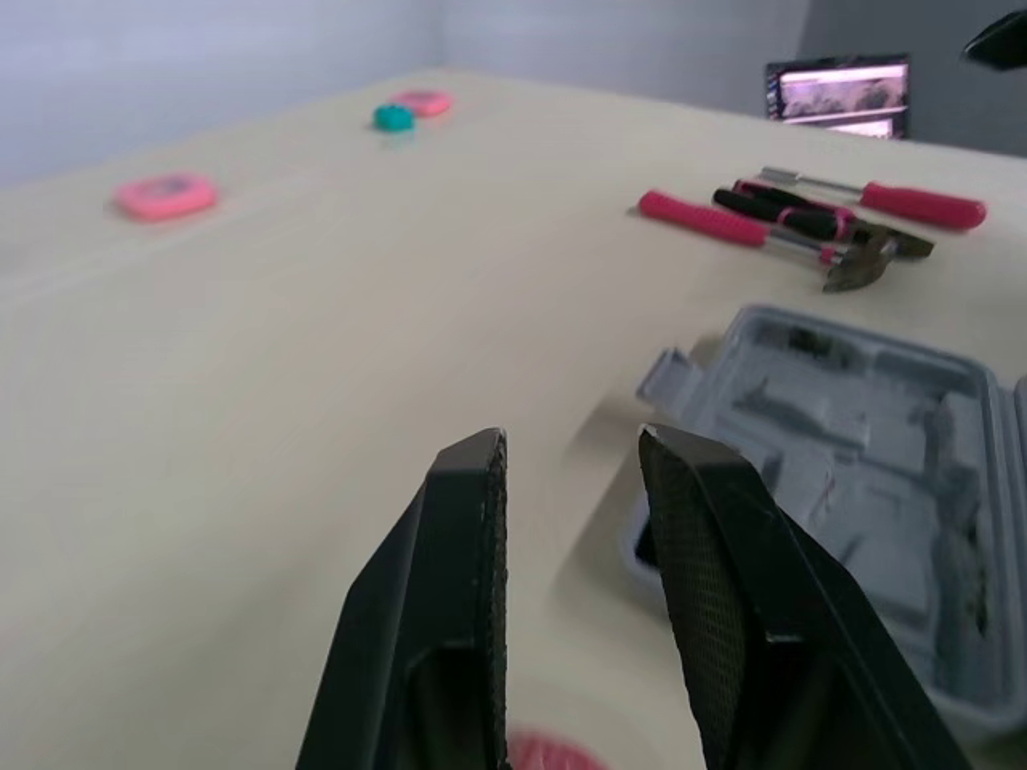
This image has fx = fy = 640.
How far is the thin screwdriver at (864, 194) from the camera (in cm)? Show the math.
Actual size ≈ 17.3 cm
Endpoints: (759, 174), (984, 218)
Size in pixels = √((984 - 759)² + (218 - 174)²) = 229 px
Depth = focal length × actual size / size in pixels = 640 × 17.3 / 229 = 48.3 cm
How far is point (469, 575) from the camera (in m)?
0.063
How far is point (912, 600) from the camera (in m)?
0.199
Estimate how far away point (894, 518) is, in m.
0.226
